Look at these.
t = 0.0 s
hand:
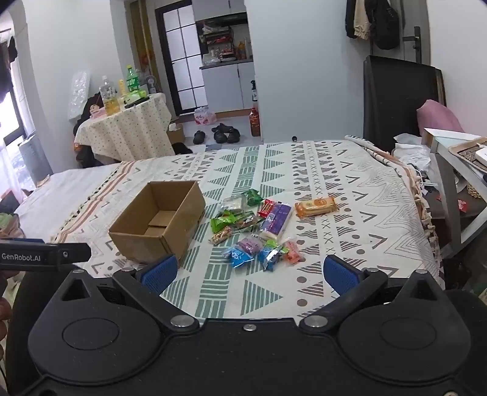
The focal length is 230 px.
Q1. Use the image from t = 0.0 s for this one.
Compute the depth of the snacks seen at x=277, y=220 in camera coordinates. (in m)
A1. 0.48 m.

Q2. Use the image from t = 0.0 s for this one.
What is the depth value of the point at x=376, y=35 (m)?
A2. 0.89 m.

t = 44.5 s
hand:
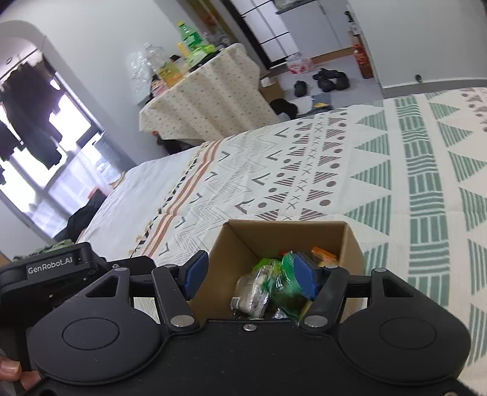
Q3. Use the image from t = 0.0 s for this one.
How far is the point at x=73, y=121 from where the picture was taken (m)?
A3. 1.41 m.

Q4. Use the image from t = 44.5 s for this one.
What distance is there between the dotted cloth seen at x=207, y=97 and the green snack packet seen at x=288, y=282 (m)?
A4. 0.77 m.

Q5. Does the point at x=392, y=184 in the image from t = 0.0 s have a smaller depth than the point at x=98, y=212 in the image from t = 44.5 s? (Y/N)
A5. Y.

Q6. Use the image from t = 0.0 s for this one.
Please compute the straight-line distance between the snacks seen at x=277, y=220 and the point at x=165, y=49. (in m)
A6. 3.51 m.

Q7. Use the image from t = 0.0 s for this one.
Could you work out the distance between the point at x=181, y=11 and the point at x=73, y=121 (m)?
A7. 2.36 m.

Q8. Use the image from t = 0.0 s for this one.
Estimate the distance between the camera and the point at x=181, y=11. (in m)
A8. 2.35 m.

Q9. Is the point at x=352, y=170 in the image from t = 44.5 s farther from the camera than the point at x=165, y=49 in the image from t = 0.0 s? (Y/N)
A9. N.

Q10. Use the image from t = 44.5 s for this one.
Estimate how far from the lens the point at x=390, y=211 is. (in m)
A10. 0.26 m.

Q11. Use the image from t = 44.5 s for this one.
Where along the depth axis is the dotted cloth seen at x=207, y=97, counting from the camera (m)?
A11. 0.78 m.

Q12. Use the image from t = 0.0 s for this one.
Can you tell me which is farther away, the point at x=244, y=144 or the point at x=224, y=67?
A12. The point at x=224, y=67.

